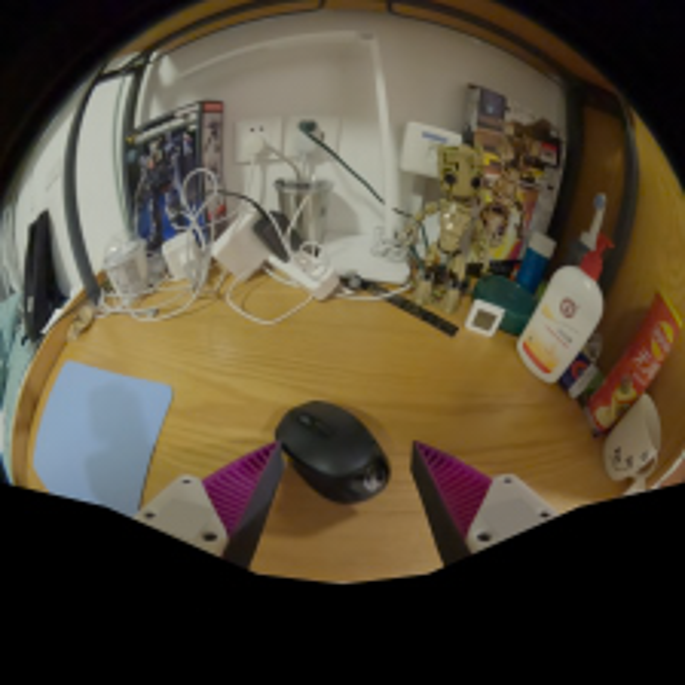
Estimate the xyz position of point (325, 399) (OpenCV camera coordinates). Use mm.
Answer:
(-16, 54, 249)

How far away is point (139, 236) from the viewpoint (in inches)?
15.38

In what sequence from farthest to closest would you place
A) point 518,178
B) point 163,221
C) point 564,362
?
point 163,221 → point 518,178 → point 564,362

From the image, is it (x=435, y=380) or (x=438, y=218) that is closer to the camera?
(x=435, y=380)

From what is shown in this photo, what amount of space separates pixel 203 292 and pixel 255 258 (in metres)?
0.09

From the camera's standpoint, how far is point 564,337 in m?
0.23

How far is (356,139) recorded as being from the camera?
0.35 m

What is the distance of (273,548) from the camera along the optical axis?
0.15 meters

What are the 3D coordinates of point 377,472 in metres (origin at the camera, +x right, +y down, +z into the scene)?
(0.024, 0.092, 0.172)

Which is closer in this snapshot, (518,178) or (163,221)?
(518,178)

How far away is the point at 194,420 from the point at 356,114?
483mm

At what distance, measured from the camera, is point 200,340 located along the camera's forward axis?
0.954 ft

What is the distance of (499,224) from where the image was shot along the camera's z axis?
0.37 m

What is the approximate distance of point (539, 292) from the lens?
372mm

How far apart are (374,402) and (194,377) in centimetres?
19.0

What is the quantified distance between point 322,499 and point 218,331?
0.749ft

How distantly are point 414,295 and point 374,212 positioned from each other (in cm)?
19.0

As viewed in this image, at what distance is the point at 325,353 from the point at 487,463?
203mm

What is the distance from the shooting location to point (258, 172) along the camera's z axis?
0.39m

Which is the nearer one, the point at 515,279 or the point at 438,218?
the point at 438,218

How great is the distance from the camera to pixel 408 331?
32.4cm

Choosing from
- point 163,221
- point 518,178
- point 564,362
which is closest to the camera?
point 564,362

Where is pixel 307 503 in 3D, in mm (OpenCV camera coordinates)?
(-28, 124, 178)
